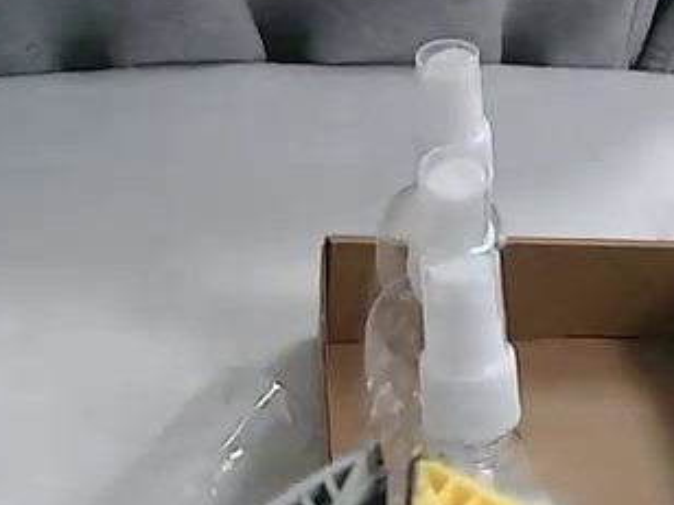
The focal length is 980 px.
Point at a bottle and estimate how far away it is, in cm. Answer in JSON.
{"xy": [471, 396], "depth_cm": 21.6}
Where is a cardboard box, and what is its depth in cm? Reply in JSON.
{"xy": [661, 396], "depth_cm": 38.3}
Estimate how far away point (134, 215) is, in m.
0.415
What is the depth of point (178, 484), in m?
0.330
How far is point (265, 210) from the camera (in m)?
0.431
